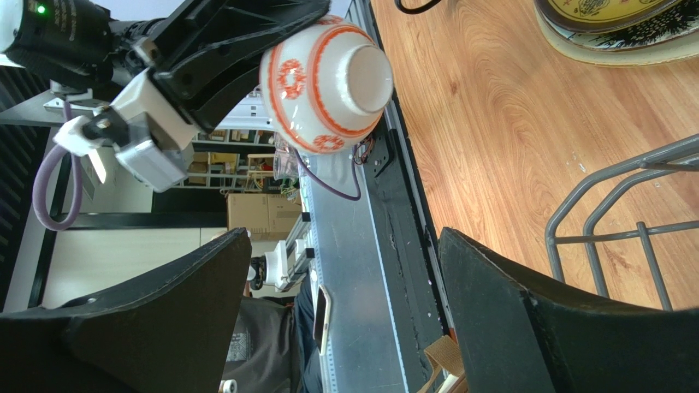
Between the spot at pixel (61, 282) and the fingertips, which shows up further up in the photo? the fingertips
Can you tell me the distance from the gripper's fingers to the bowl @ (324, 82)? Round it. 0.13m
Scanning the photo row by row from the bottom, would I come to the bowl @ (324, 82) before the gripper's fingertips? no
